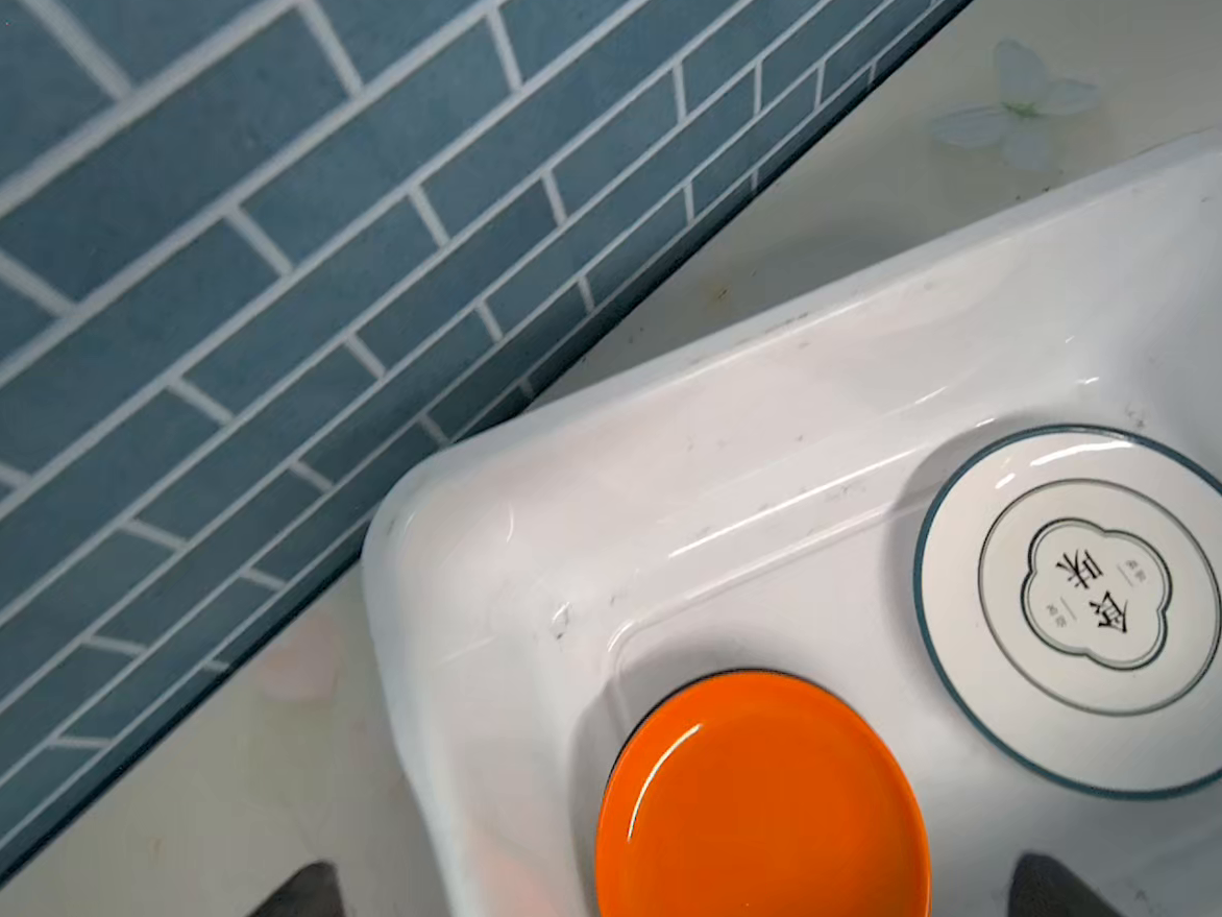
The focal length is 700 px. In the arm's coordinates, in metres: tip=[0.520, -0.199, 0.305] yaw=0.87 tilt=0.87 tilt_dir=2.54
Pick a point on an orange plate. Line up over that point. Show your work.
Orange plate: at (764, 837)
Where the gripper would land: (728, 829)
Gap right in the image ≈ 0.017 m
Gap up in the image ≈ -0.004 m
Image right, in the arm's axes = (cos(yaw), sin(yaw)) = (cos(0.87), sin(0.87)) = (0.645, 0.764)
Image up, in the arm's axes = (-sin(yaw), cos(yaw)) = (-0.764, 0.645)
Move = gap right * image right + gap up * image up = 0.017 * (0.645, 0.764) + (-0.004) * (-0.764, 0.645) = (0.014, 0.010) m
New position = tip + move = (0.520, -0.199) + (0.014, 0.010) = (0.534, -0.189) m
Length of the move = sqrt(0.014^2 + 0.010^2) = 0.017 m
Lined up to begin with (within 0.02 m)? 0.017 < 0.02, so yes
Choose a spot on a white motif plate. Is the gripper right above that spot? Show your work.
White motif plate: at (1105, 606)
Where the gripper would land: (728, 829)
Gap right in the image ≈ 0.204 m
Gap up in the image ≈ 0.100 m
Image right, in the arm's axes = (cos(yaw), sin(yaw)) = (cos(0.87), sin(0.87)) = (0.645, 0.764)
Image up, in the arm's axes = (-sin(yaw), cos(yaw)) = (-0.764, 0.645)
Move = gap right * image right + gap up * image up = 0.204 * (0.645, 0.764) + 0.100 * (-0.764, 0.645) = (0.055, 0.220) m
New position = tip + move = (0.520, -0.199) + (0.055, 0.220) = (0.575, 0.021) m
Length of the move = sqrt(0.055^2 + 0.220^2) = 0.227 m
Lined up (within 0.02 m)? 0.227 >= 0.02, so no
